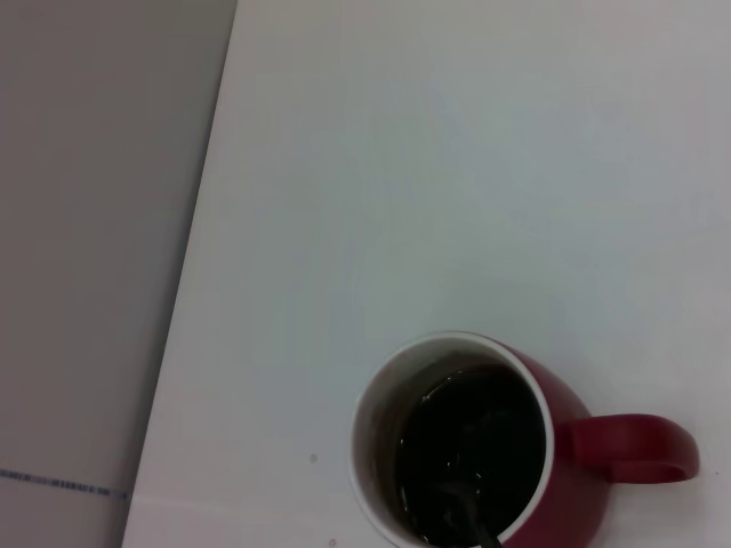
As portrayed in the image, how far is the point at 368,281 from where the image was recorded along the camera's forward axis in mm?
399

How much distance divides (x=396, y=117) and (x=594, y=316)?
0.181m

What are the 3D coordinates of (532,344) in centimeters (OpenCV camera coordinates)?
(8.5, 3.3, 34.0)

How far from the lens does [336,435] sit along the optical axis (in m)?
0.373

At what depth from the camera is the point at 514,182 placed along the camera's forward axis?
378mm

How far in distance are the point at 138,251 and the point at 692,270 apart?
318 mm

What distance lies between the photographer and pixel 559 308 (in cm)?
34.0

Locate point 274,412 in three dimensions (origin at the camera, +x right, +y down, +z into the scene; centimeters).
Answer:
(-4.7, 7.7, 39.7)

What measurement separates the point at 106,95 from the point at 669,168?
12.77 inches

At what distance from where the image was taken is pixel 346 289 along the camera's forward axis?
40.4 centimetres

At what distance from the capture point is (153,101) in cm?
46.7

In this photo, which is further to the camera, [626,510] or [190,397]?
[190,397]

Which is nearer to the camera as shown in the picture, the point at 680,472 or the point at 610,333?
the point at 680,472

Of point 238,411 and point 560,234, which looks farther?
point 238,411

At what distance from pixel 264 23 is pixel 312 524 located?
36.6cm

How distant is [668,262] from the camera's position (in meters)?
0.324

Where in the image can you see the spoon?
(484, 532)

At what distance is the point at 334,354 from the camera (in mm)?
392
